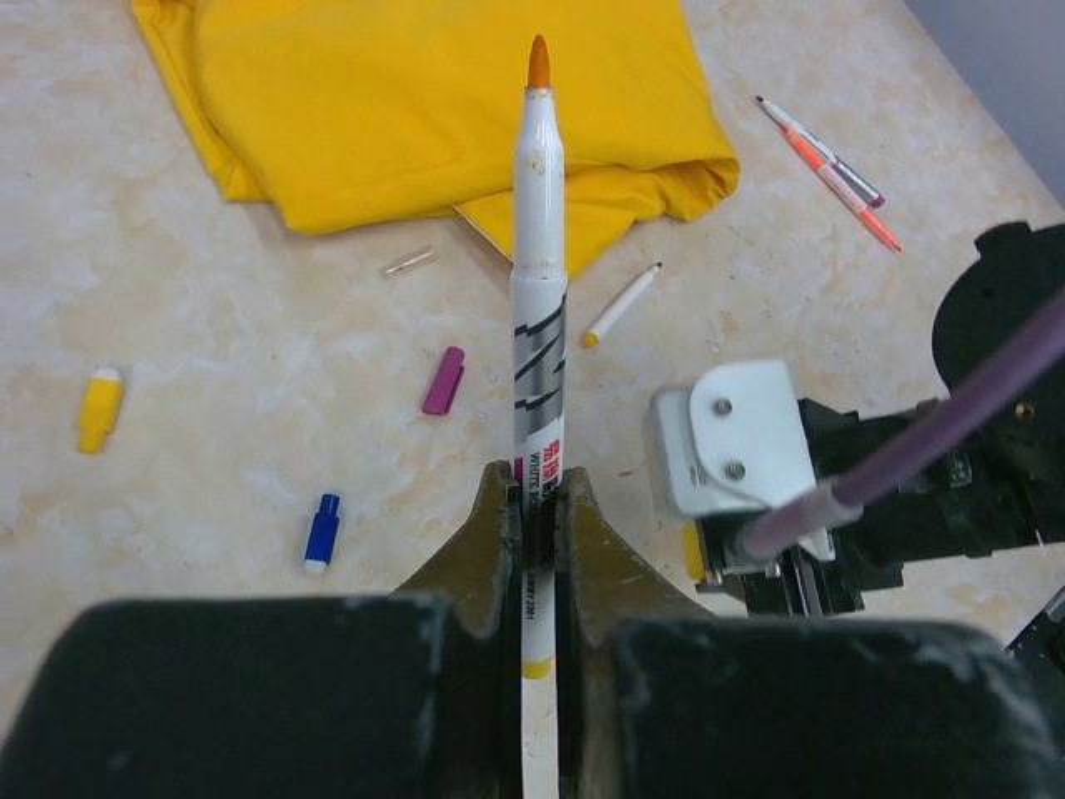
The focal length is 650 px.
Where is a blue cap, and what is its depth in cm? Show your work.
Location: (323, 531)
Edge pixels: (314, 572), (332, 492)
Size in the image = √((332 - 314)² + (572 - 492)²) = 82 px
Physical size ≈ 3.8 cm
Distance = focal length · physical size / size in the image = 650 · 3.8 / 82 = 30.1 cm
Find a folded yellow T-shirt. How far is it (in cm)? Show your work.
Location: (433, 100)
Edge pixels: (192, 138), (728, 138)
Size in the image = 728 - 192 = 536 px
Physical size ≈ 32.9 cm
Distance = focal length · physical size / size in the image = 650 · 32.9 / 536 = 39.9 cm
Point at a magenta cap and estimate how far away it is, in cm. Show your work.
Location: (445, 382)
Edge pixels: (433, 415), (459, 348)
Size in the image = √((459 - 433)² + (415 - 348)²) = 72 px
Physical size ≈ 4.1 cm
Distance = focal length · physical size / size in the image = 650 · 4.1 / 72 = 37.0 cm
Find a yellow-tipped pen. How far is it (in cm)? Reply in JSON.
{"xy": [621, 307], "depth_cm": 41.8}
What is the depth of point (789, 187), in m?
0.510
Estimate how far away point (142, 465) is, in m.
0.309
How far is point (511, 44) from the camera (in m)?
0.386
